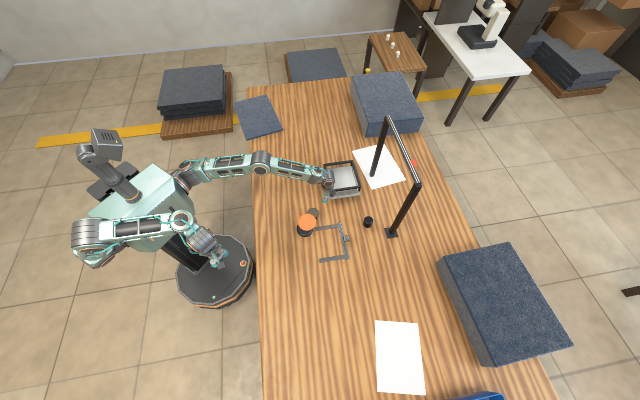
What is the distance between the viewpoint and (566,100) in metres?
3.45

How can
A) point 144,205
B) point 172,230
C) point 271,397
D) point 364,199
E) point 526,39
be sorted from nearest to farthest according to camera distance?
point 172,230
point 144,205
point 271,397
point 364,199
point 526,39

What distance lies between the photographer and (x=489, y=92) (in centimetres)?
351.4

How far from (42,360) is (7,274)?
2.936ft

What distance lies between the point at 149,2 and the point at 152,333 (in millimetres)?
4060

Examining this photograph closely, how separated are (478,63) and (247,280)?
3.02 meters

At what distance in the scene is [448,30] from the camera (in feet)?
9.88

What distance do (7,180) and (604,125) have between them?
6.77m

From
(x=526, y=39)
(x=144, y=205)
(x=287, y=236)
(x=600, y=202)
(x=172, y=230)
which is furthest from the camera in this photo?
(x=526, y=39)

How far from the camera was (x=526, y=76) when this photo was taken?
146.35 inches

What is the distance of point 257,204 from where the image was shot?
1.72 metres

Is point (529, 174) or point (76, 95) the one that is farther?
point (76, 95)

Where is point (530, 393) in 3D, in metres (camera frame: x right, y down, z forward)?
(0.961, 0.883, 1.208)

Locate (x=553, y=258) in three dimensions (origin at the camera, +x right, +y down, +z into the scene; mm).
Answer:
(2070, 519, 2346)

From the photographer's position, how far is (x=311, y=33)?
4.21m

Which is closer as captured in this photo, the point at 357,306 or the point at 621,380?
the point at 357,306

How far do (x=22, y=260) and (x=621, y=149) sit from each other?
6.18 metres

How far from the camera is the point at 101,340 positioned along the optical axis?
200.2 cm

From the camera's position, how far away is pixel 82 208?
2.60 meters

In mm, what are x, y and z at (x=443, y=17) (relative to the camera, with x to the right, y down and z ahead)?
(1403, -2074, 3008)

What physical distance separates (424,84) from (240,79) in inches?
99.60

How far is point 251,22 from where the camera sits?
3.93m

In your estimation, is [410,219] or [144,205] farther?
[410,219]
